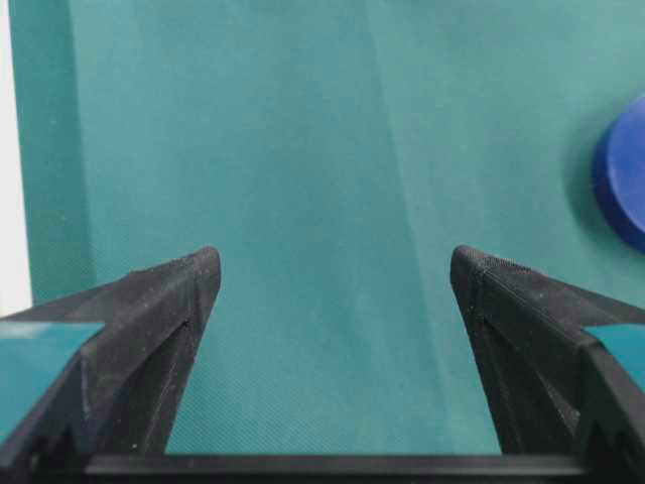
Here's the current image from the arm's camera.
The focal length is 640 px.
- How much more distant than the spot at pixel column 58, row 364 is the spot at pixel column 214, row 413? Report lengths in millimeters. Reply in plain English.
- From the camera, the spot at pixel column 214, row 413 is more distant than the spot at pixel column 58, row 364 by 171mm.
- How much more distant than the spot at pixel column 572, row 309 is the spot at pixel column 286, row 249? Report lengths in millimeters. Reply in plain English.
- From the camera, the spot at pixel column 286, row 249 is more distant than the spot at pixel column 572, row 309 by 167mm.
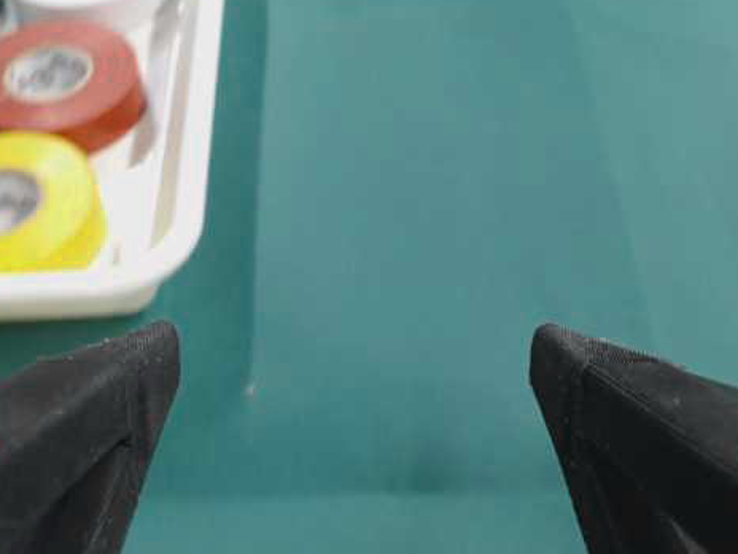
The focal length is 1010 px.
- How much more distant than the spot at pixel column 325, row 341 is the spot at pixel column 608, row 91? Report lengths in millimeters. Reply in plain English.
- From the camera, the spot at pixel column 608, row 91 is more distant than the spot at pixel column 325, row 341 by 84mm.
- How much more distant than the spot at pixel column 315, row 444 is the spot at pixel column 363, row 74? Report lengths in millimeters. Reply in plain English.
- From the camera, the spot at pixel column 363, row 74 is more distant than the spot at pixel column 315, row 444 by 126mm.
